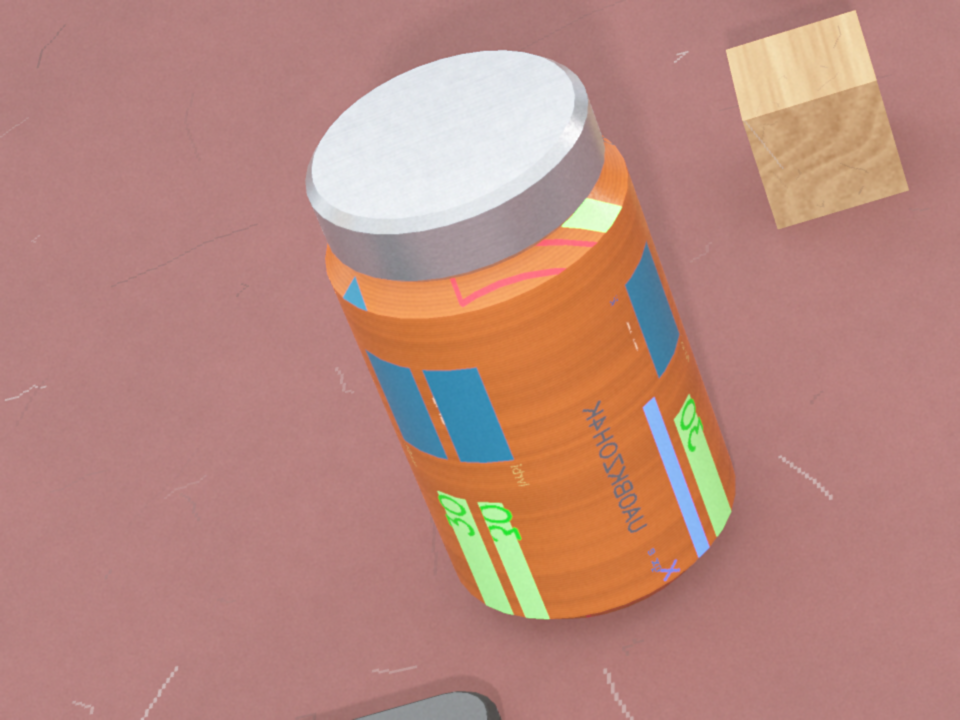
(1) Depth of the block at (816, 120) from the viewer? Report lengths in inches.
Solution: Roughly 28.3 in.
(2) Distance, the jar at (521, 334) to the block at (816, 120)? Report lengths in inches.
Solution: Roughly 5.5 in.
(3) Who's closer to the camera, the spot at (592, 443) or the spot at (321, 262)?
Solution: The spot at (592, 443).
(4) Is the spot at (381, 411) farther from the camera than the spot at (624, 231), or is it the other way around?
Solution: The spot at (381, 411).
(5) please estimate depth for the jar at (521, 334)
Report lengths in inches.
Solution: Roughly 23.8 in.
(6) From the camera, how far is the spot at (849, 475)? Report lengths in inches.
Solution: Roughly 26.1 in.
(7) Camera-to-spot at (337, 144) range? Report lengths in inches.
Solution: Roughly 24.5 in.
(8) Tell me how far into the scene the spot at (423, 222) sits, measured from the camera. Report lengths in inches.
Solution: Roughly 23.4 in.
